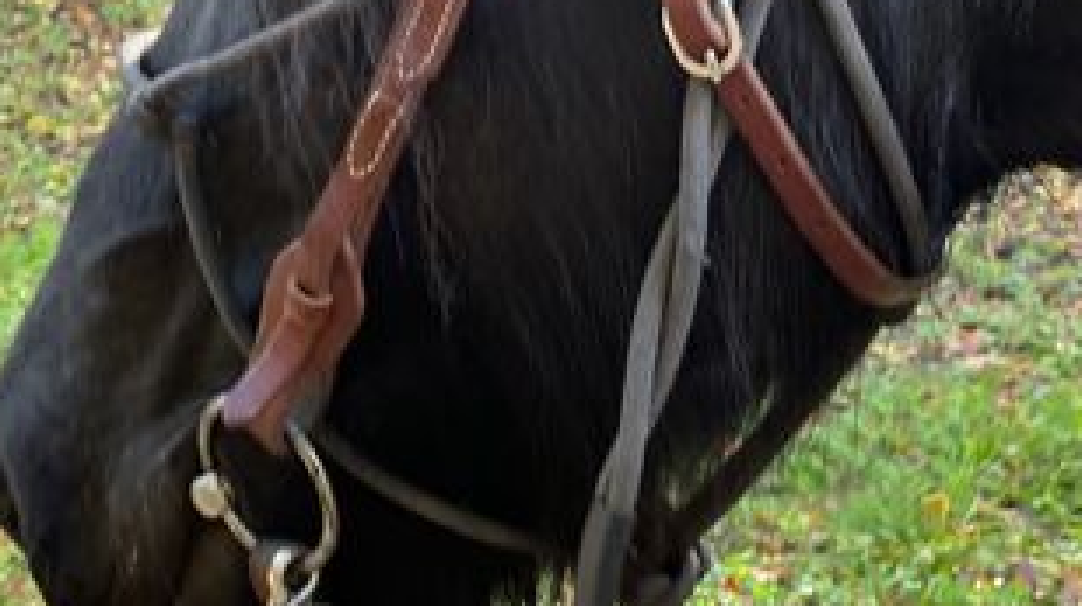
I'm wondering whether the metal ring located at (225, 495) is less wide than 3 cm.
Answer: No
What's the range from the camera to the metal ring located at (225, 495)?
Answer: Approx. 1.088 m
